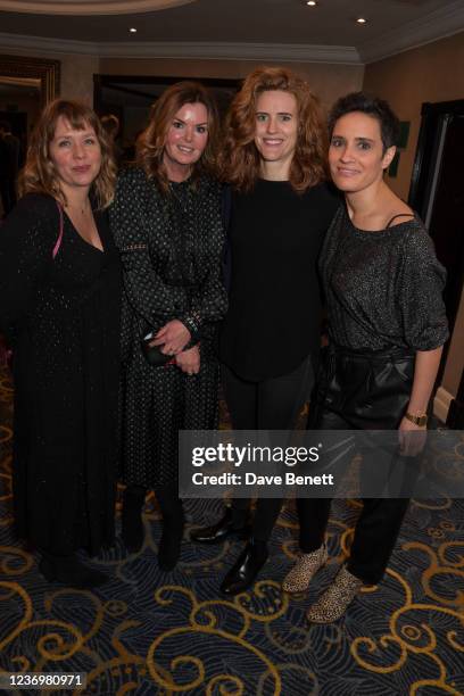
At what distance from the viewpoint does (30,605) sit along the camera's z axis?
6.63 ft

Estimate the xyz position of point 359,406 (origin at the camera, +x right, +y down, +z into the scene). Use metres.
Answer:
(0.42, 0.19, 1.78)

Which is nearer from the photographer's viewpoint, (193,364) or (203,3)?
(193,364)

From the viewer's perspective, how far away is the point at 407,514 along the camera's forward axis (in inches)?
109

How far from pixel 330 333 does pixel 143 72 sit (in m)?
6.29

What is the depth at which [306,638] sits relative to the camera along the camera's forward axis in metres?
1.97

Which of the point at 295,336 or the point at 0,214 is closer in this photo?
the point at 295,336

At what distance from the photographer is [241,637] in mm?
1950

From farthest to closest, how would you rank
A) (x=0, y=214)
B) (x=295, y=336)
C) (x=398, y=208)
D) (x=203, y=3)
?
(x=0, y=214) → (x=203, y=3) → (x=295, y=336) → (x=398, y=208)

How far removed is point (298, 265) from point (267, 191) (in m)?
0.27

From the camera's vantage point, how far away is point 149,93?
288 inches

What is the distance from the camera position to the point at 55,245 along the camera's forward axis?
1634 millimetres

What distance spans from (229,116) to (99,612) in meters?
1.84

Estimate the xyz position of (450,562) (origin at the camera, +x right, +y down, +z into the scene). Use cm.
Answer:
(98, 96, 244)

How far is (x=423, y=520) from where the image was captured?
9.00ft

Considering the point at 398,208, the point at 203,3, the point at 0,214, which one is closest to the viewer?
the point at 398,208

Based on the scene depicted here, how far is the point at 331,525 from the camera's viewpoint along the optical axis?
2.64 metres

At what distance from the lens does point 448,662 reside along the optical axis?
192cm

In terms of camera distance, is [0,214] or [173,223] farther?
[0,214]

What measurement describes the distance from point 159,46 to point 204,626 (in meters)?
6.61

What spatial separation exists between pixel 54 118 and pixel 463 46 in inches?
138

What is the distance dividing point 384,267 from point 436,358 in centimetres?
32

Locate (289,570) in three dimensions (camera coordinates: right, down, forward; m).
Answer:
(0.24, 0.94, 2.31)
